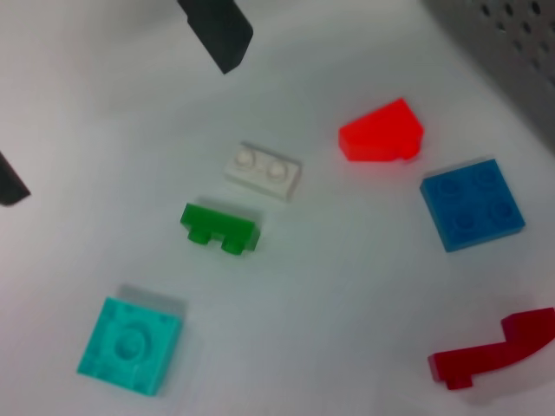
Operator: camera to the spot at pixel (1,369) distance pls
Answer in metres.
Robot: roughly 0.220 metres
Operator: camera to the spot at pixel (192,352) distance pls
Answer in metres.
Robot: roughly 0.215 metres
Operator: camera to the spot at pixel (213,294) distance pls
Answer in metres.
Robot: roughly 0.223 metres
